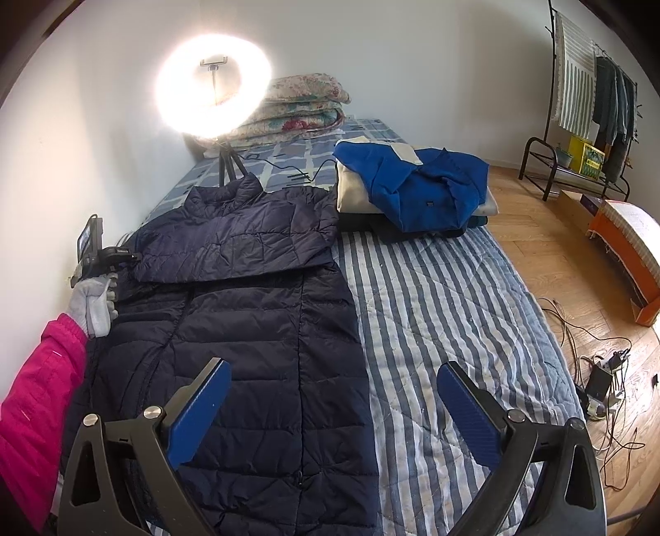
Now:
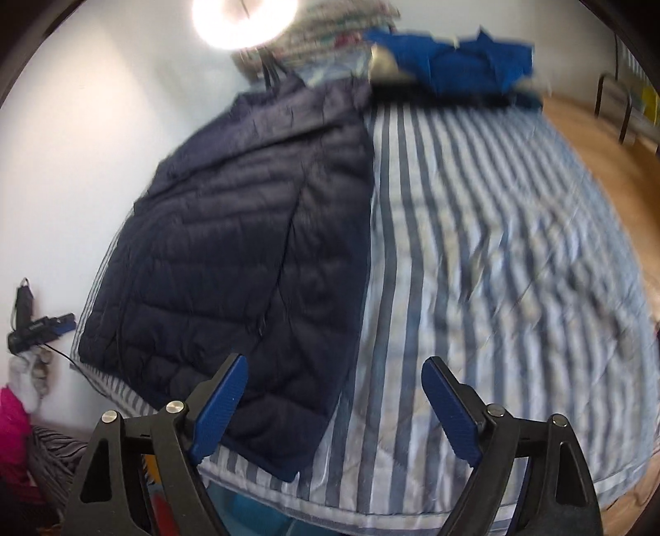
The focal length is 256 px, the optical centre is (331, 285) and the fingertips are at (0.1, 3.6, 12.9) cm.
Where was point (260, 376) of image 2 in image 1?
[312, 514]
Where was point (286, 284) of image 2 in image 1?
[312, 445]
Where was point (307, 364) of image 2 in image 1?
[351, 501]
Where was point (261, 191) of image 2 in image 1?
[258, 350]
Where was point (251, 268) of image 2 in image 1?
[273, 431]
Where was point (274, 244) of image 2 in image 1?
[291, 412]
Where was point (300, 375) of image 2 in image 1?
[347, 508]
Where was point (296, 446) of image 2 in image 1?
out of view
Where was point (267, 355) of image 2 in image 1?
[313, 499]
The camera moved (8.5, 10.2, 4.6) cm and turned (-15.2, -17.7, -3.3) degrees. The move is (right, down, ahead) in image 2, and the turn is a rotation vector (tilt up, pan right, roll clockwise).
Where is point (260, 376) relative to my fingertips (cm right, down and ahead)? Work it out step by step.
In image 1: (312, 514)
Lens distortion: too large to triangulate
Depth ~ 17.7 cm
Right of the camera ~ -5.3 cm
Down from the camera ~ 6.8 cm
From the fingertips = (right, down, depth) - fingertips = (-5.3, 6.8, 17.7) - (0.1, 3.6, 12.9) = (-5.4, 3.2, 4.8) cm
Between the fingers? no
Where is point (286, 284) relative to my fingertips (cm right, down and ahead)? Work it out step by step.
In image 1: (312, 445)
Lens distortion: significant, but it mostly cancels in the depth
With the camera's turn undone = (312, 445) rotated by (15.2, 17.7, 3.3) degrees = (384, 365)
Disparity in x = 384 - 286 = 98 px
Pixels from centre = 384 - 331 = 53 px
Depth = (focal length * move right - pixels from centre * move ahead) / disparity = (256 * 8.5 - 53 * 4.6) / 98 = (2176 - 243.8) / 98 = 1932.2 / 98 = 19.7 cm
Right of the camera = (x - centre x) * depth / focal length = (286 - 331) * 19.7 / 256 = -3.5 cm
Down from the camera = (y - centre y) * depth / focal length = (284 - 285) * 19.7 / 256 = -0.1 cm
From the fingertips = (right, down, depth) - fingertips = (-3.5, -0.1, 19.7) - (0.1, 3.6, 12.9) = (-3.6, -3.7, 6.8) cm
Between the fingers? no
